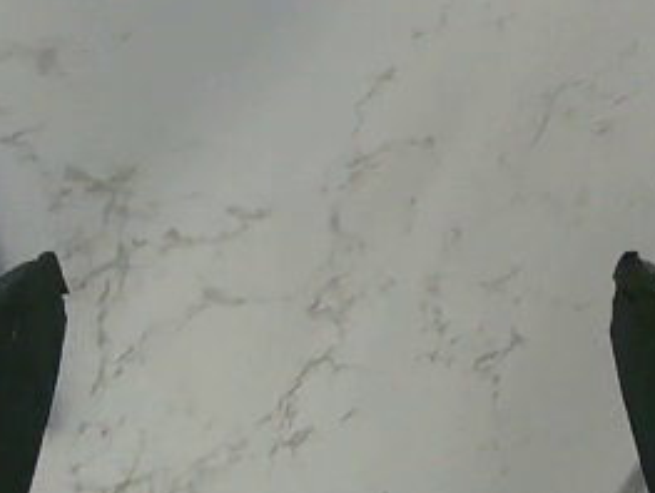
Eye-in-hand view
Q: Looking at this photo, what's the depth of the spot at pixel (160, 48)?
A. 3.7 in B. 8.8 in C. 13.5 in D. 5.7 in
A: C
Q: i need the depth for the spot at pixel (382, 285)
A. 15.3 in B. 63.2 in C. 128.6 in D. 31.1 in
A: A
Q: Find the distance between the spot at pixel (474, 26) and the spot at pixel (387, 449).
A. 11.0 in B. 4.3 in C. 6.9 in D. 17.5 in
A: C
Q: Is the spot at pixel (332, 409) less than 9 in from the camera?
A. No B. Yes
A: A
Q: camera to the spot at pixel (190, 83) distance pls
A. 31.1 in B. 9.1 in C. 13.7 in D. 20.7 in
A: C
Q: Give me the range from the camera to the spot at pixel (474, 26).
A. 31.7 in B. 14.7 in C. 6.8 in D. 3.1 in
A: B
Q: Find the distance between the spot at pixel (387, 449) and the camera.
A. 9.0 in B. 28.4 in C. 16.0 in
A: C
Q: Checking: how far is the spot at pixel (23, 8) from the spot at pixel (160, 48)?
A. 0.9 in B. 1.9 in
A: B
